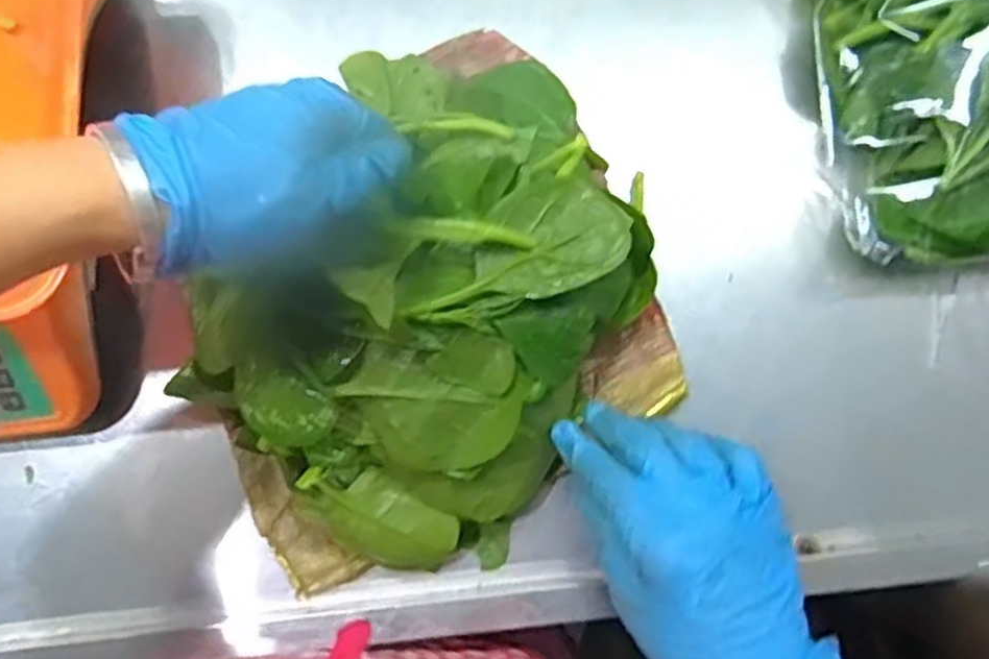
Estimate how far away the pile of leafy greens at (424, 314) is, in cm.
42.1
